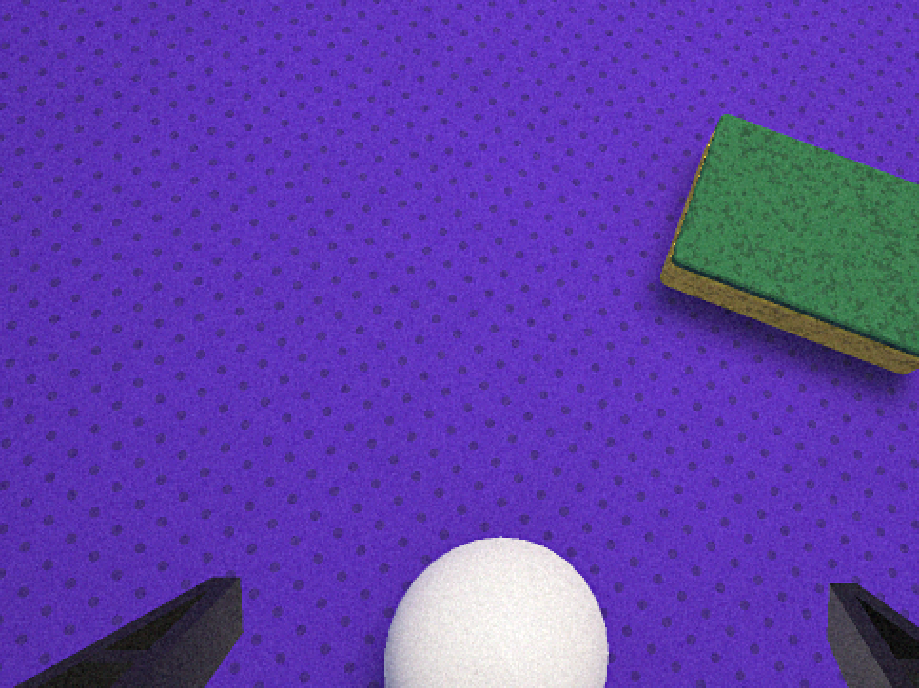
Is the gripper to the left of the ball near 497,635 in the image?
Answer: no
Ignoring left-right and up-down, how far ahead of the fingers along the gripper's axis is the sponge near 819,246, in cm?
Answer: 19.7cm
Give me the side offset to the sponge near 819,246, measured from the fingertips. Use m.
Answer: 0.094m right
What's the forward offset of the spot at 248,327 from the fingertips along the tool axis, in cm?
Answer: 18.4cm
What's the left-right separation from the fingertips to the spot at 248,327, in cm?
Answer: 12.2cm left
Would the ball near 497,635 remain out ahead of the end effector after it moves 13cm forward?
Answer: no
